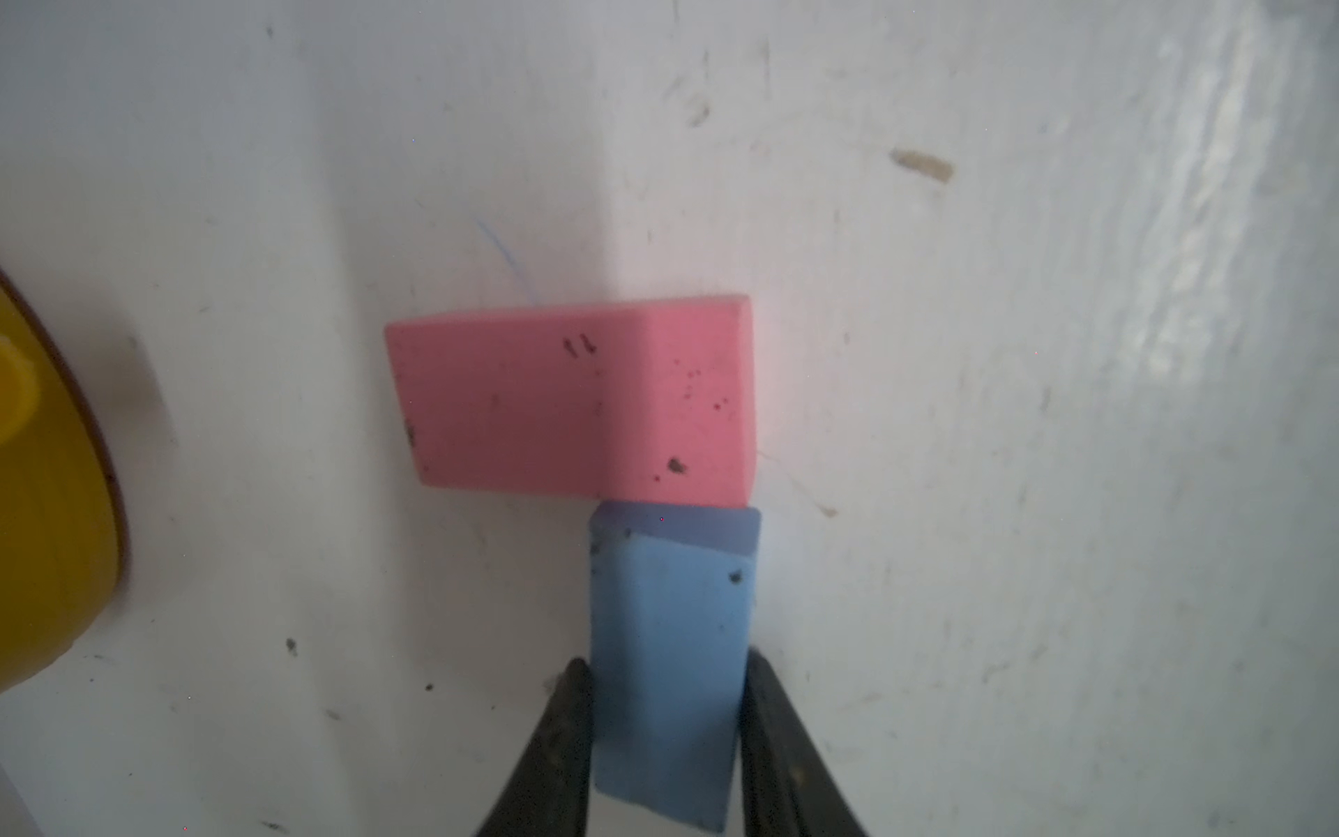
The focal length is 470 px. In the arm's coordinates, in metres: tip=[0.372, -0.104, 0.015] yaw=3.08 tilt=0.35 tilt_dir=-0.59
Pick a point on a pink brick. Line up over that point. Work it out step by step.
Pink brick: pixel (573, 399)
Spot straight below the gripper: (666, 675)
Offset right in the image ≈ -0.011 m
Offset up in the image ≈ 0.056 m
Image right, in the arm's axes = (cos(yaw), sin(yaw)) = (cos(3.08), sin(3.08)) = (-0.998, 0.062)
Image up, in the arm's axes = (-sin(yaw), cos(yaw)) = (-0.062, -0.998)
Move = offset right × image right + offset up × image up = -0.011 × (-0.998, 0.062) + 0.056 × (-0.062, -0.998) = (0.008, -0.057) m
Target = tip + move = (0.372, -0.104) + (0.008, -0.057) = (0.380, -0.161) m
Distance to move = √(0.008² + (-0.057)²) = 0.058 m
Lined up to begin with (within 0.02 m)? 0.058 ≥ 0.02, so no
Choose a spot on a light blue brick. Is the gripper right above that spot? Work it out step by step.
Light blue brick: pixel (671, 594)
Spot straight below the gripper: (666, 675)
Offset right in the image ≈ 0.004 m
Offset up in the image ≈ 0.027 m
Image right, in the arm's axes = (cos(yaw), sin(yaw)) = (cos(3.08), sin(3.08)) = (-0.998, 0.062)
Image up, in the arm's axes = (-sin(yaw), cos(yaw)) = (-0.062, -0.998)
Move = offset right × image right + offset up × image up = 0.004 × (-0.998, 0.062) + 0.027 × (-0.062, -0.998) = (-0.006, -0.027) m
Target = tip + move = (0.372, -0.104) + (-0.006, -0.027) = (0.366, -0.131) m
Distance to move = √((-0.006)² + (-0.027)²) = 0.028 m
Lined up (within 0.02 m)? 0.028 ≥ 0.02, so no
